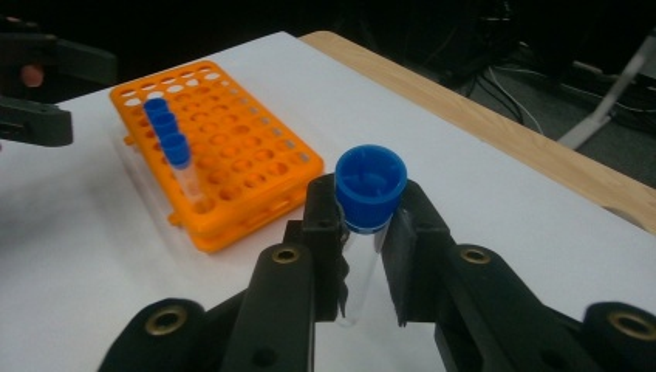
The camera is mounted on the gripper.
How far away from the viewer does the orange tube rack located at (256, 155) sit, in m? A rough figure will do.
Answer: Around 0.30m.
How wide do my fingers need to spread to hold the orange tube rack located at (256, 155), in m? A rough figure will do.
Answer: Close to 0.12m.
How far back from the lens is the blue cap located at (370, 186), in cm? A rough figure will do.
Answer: 9cm or so.
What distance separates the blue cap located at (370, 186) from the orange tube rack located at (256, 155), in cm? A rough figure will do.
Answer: Roughly 23cm.
